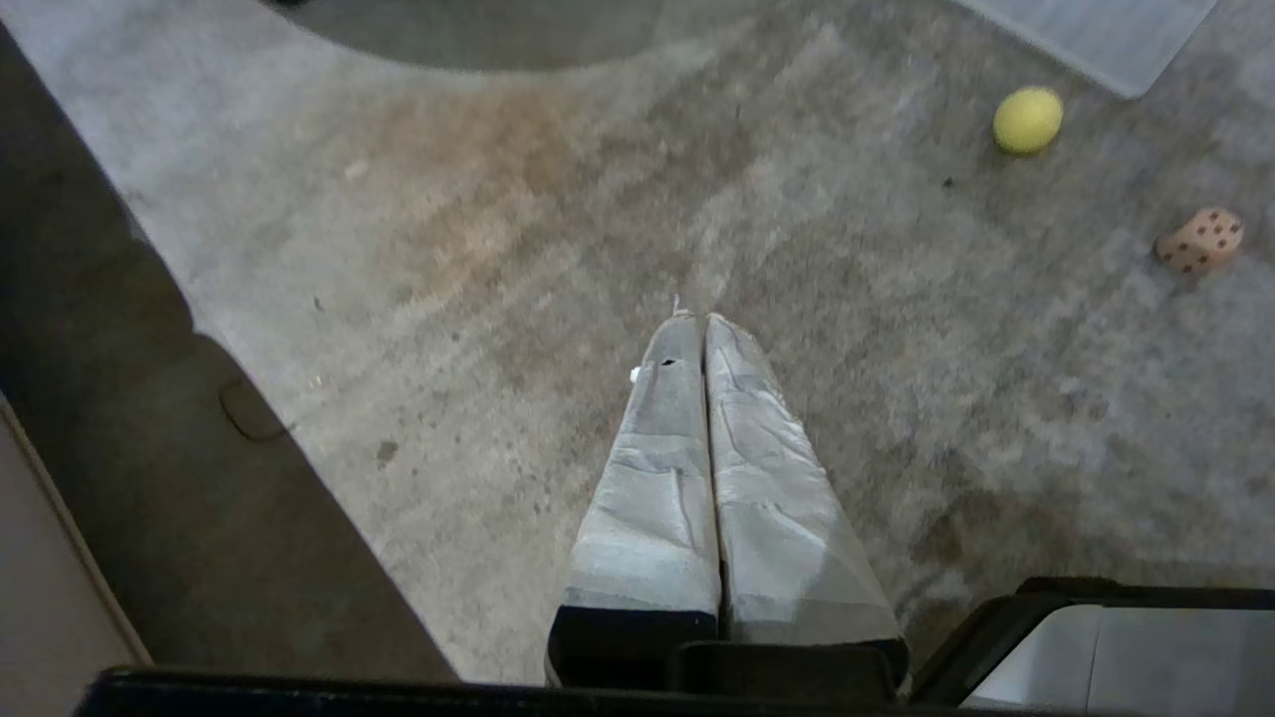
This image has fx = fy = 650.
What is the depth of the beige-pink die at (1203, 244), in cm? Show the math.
True size ~ 5.1 cm
Edge pixels: (1187, 222), (1217, 264)
Size in the image = sqrt((1217 - 1187)**2 + (264 - 222)**2) = 52 px
Depth = focal length * true size / size in the image = 650 * 5.1 / 52 = 63.7 cm
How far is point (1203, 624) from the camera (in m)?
0.370
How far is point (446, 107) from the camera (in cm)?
78.5
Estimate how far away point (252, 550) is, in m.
0.656
